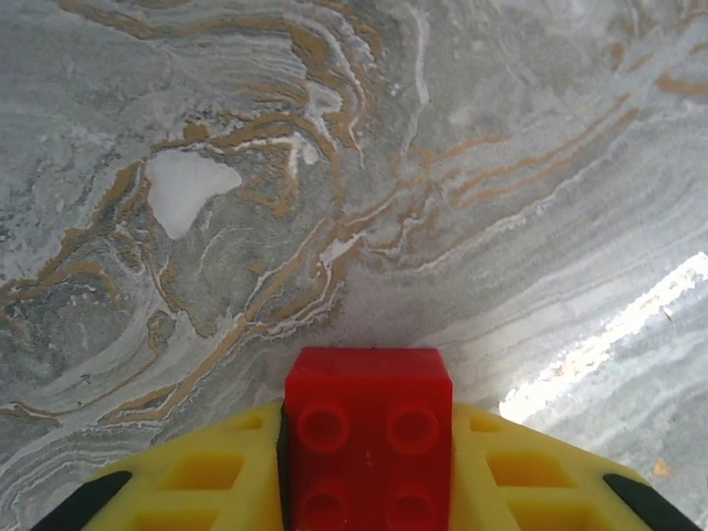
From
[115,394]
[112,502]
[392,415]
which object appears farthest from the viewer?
[115,394]

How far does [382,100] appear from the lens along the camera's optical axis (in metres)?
0.09

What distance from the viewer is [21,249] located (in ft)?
0.33

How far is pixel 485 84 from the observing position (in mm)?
92

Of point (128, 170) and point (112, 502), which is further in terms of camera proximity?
point (128, 170)

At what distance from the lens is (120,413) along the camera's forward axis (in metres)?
0.10

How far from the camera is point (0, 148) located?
98mm

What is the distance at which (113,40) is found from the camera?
0.310 feet

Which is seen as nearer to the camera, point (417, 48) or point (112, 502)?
point (112, 502)

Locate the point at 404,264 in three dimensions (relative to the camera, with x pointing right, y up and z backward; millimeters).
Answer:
(10, 0, -97)

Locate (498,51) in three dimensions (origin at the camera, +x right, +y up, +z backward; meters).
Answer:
(0.030, 0.046, -0.092)

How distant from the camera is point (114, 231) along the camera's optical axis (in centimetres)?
9.9

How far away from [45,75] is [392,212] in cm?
8.3

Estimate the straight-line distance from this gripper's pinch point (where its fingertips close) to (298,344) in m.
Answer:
0.02

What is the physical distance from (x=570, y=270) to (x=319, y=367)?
0.06 meters

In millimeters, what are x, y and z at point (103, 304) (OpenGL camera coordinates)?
(-60, -9, -101)

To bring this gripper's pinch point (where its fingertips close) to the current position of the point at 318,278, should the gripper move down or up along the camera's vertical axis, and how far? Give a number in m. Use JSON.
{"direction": "up", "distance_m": 0.032}

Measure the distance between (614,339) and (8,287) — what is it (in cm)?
14.1

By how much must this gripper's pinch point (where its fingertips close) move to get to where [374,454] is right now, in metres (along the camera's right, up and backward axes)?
(0.002, -0.001, 0.010)

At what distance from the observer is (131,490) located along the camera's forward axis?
0.06 meters

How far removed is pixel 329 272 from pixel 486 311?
3.6 centimetres

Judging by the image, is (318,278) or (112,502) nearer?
(112,502)

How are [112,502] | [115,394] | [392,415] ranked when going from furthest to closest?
[115,394] > [392,415] > [112,502]

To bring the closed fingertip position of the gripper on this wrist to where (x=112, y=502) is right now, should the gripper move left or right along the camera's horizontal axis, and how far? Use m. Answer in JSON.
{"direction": "left", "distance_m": 0.033}

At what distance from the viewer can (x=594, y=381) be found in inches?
3.88

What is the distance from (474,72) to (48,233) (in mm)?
103

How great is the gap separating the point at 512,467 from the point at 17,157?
12.2 cm
